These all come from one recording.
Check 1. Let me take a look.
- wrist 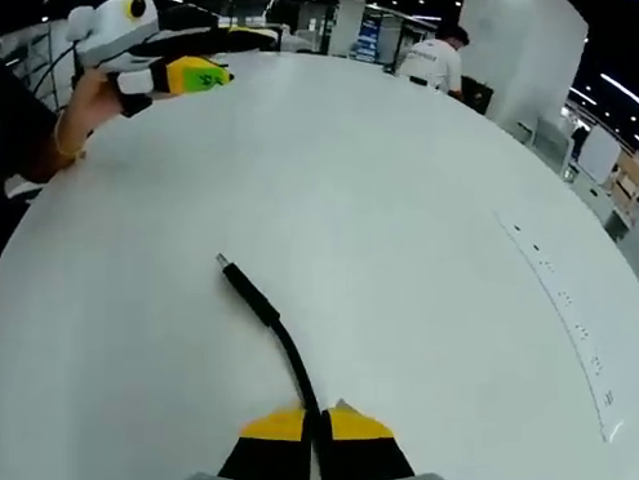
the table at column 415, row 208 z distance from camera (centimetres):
25.7
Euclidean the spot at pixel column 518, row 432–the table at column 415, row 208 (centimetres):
21.7
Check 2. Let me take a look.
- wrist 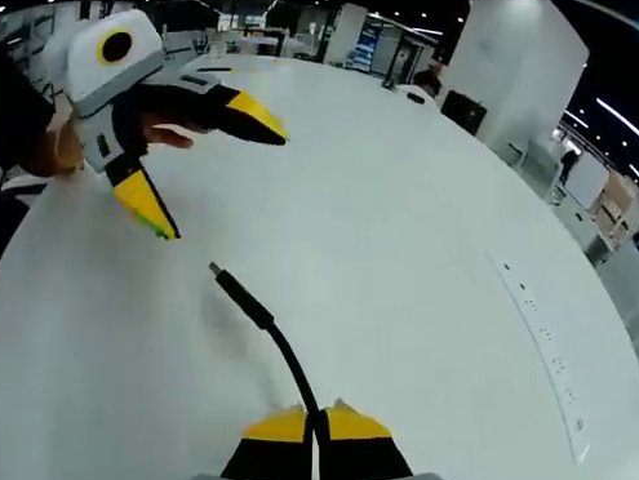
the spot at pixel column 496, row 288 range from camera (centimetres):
26.8
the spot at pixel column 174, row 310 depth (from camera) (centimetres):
16.2
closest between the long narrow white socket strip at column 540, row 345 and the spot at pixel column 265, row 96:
long narrow white socket strip at column 540, row 345
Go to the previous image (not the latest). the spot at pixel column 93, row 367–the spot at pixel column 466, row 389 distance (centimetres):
22.7
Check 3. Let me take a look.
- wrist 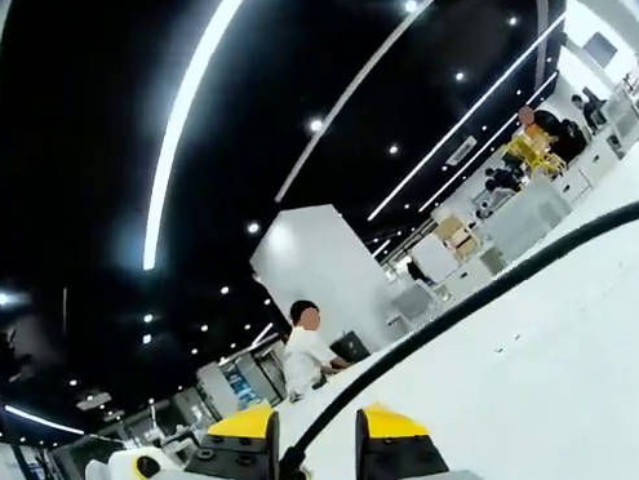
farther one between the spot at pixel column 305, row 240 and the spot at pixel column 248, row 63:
spot at pixel column 305, row 240
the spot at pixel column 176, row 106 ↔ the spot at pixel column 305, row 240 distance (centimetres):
209.8
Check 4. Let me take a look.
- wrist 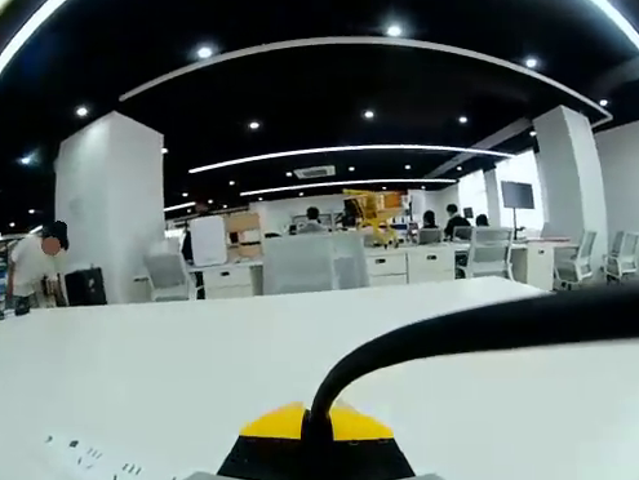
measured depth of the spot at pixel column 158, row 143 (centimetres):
286.2
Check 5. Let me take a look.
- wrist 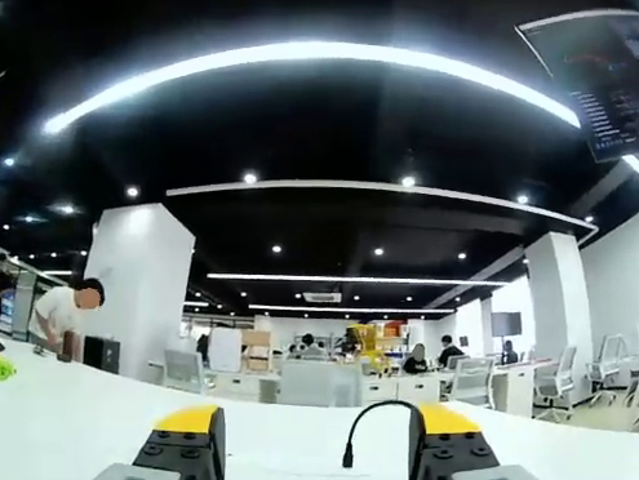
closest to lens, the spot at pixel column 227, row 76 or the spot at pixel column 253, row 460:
spot at pixel column 253, row 460
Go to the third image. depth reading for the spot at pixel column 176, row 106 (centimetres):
136.9
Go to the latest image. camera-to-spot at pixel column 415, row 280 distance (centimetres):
498.7
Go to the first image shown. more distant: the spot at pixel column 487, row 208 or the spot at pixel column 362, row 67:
spot at pixel column 362, row 67
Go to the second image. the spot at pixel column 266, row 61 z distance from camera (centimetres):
112.0
